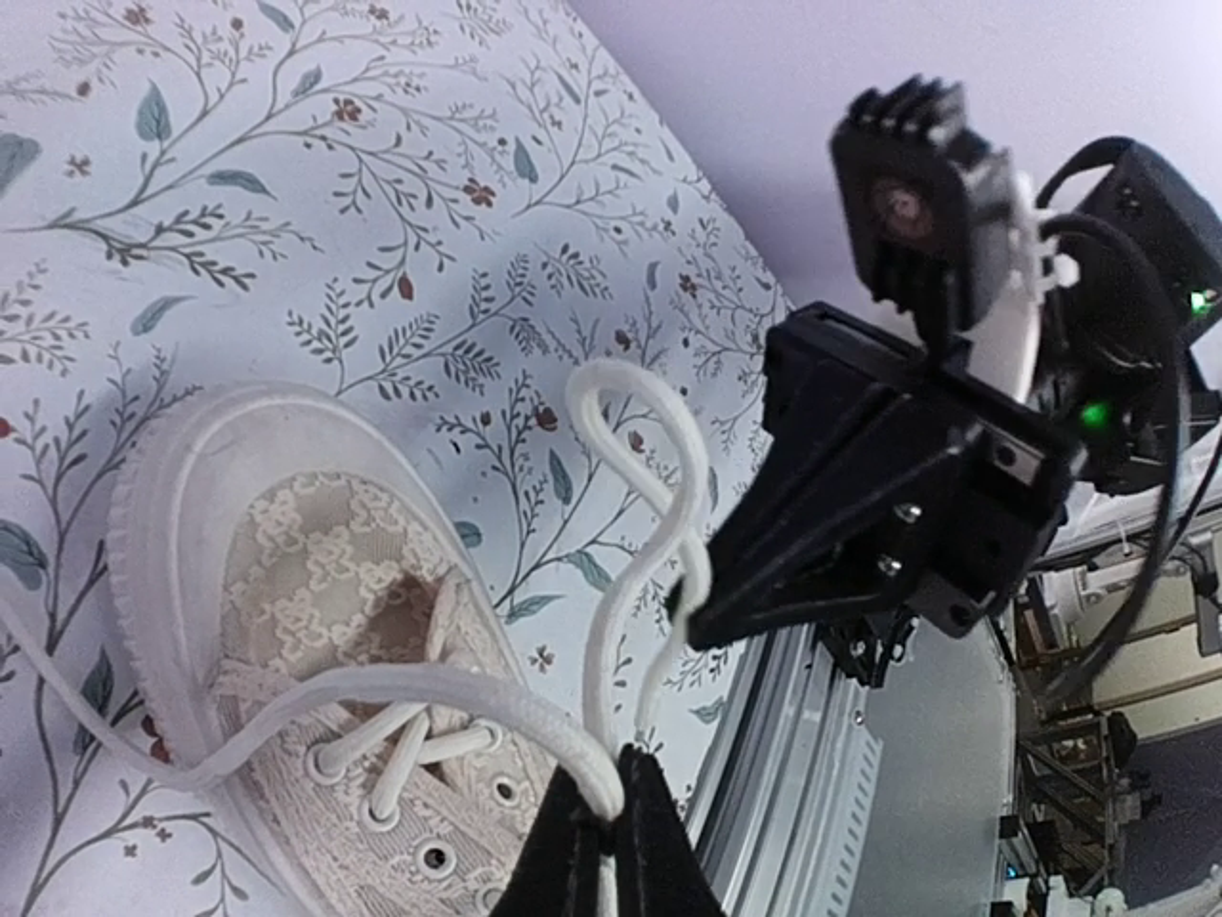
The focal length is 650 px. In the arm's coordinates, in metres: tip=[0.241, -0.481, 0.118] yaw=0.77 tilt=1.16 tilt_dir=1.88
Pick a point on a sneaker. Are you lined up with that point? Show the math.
Sneaker: pixel (287, 553)
Going straight down, the gripper lands at: (428, 773)
Error right in the image: about -0.036 m
Error up in the image: about 0.045 m
Image right, in the arm's axes = (cos(yaw), sin(yaw)) = (cos(0.77), sin(0.77)) = (0.718, 0.696)
Image up, in the arm's axes = (-sin(yaw), cos(yaw)) = (-0.696, 0.718)
Move = error right * image right + error up * image up = -0.036 * (0.718, 0.696) + 0.045 * (-0.696, 0.718) = (-0.057, 0.007) m
New position = tip + move = (0.241, -0.481) + (-0.057, 0.007) = (0.184, -0.474) m
Distance to move = sqrt((-0.057)^2 + 0.007^2) = 0.057 m
Lined up (within 0.02 m)? 0.057 >= 0.02, so no
